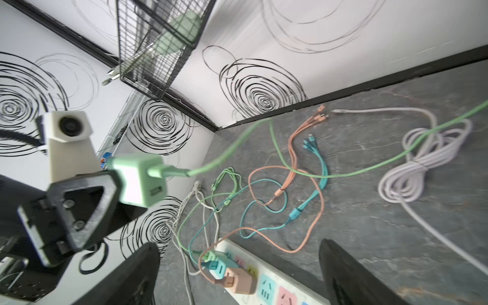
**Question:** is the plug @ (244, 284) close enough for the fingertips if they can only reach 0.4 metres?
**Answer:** yes

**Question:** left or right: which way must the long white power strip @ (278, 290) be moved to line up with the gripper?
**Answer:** left

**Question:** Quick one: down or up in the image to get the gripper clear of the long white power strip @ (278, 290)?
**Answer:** up

